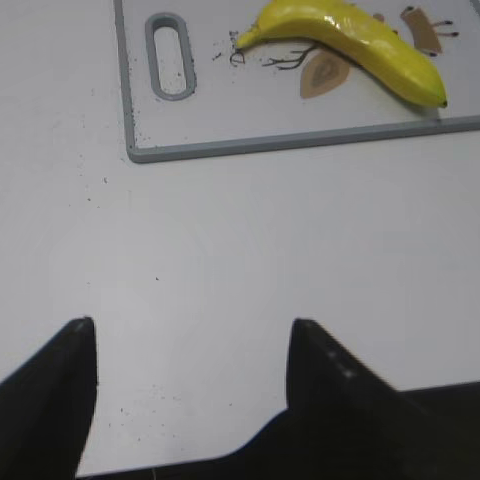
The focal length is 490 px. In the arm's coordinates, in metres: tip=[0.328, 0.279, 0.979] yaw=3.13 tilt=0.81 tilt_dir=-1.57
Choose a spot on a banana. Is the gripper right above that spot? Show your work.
Banana: at (331, 22)
Where the gripper would land: (190, 424)
Gap right in the image ≈ 0.120 m
Gap up in the image ≈ 0.326 m
Image right, in the arm's axes = (cos(yaw), sin(yaw)) = (cos(3.13), sin(3.13)) = (-1.000, 0.012)
Image up, in the arm's axes = (-sin(yaw), cos(yaw)) = (-0.012, -1.000)
Move = gap right · image right + gap up · image up = 0.120 · (-1.000, 0.012) + 0.326 · (-0.012, -1.000) = (-0.124, -0.325) m
Goal = tip + move = (0.328, 0.279) + (-0.124, -0.325) = (0.204, -0.046) m
Distance to move = √((-0.124)² + (-0.325)²) = 0.348 m
Lined up (within 0.02 m)? 0.348 ≥ 0.02, so no
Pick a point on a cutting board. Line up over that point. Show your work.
Cutting board: at (246, 107)
Where the gripper would land: (190, 424)
Gap right in the image ≈ 0.047 m
Gap up in the image ≈ 0.259 m
Image right, in the arm's axes = (cos(yaw), sin(yaw)) = (cos(3.13), sin(3.13)) = (-1.000, 0.012)
Image up, in the arm's axes = (-sin(yaw), cos(yaw)) = (-0.012, -1.000)
Move = gap right · image right + gap up · image up = 0.047 · (-1.000, 0.012) + 0.259 · (-0.012, -1.000) = (-0.050, -0.258) m
Goal = tip + move = (0.328, 0.279) + (-0.050, -0.258) = (0.278, 0.021) m
Distance to move = √((-0.050)² + (-0.258)²) = 0.263 m
Lined up before the move (within 0.02 m)? 0.263 ≥ 0.02, so no
